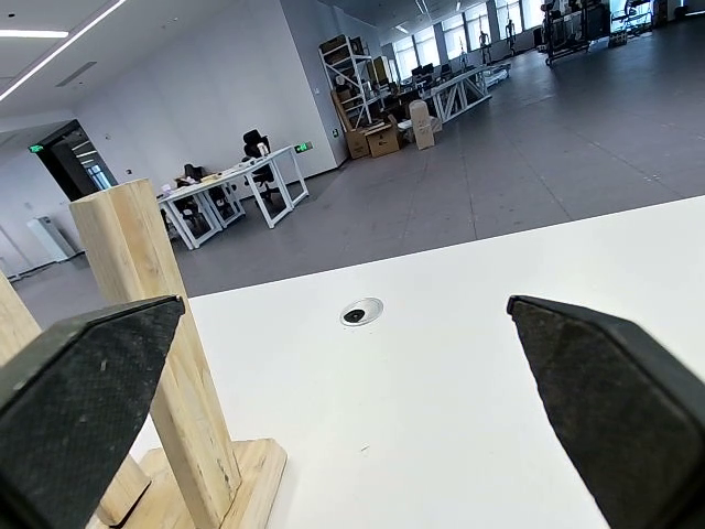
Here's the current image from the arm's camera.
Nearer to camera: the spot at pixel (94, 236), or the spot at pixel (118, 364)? The spot at pixel (118, 364).
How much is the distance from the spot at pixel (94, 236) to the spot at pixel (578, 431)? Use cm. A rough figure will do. 19cm.
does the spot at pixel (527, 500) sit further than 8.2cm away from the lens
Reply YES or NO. YES.
